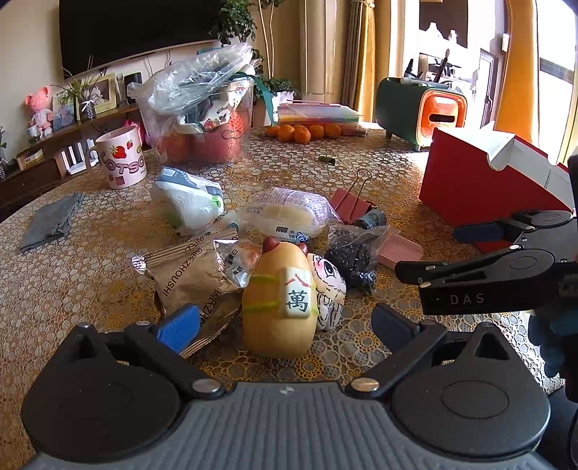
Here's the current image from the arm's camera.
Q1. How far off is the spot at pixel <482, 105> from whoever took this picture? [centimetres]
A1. Maybe 183.9 centimetres.

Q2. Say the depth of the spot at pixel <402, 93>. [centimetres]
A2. Maybe 46.8 centimetres.

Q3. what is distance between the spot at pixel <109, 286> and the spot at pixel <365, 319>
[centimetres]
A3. Straight line: 25.0 centimetres.

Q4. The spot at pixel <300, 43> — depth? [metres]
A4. 1.495 metres from the camera.

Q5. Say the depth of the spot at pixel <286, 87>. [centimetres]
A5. 159.3 centimetres from the camera.

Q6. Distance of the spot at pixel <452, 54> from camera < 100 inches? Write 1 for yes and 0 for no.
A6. 1

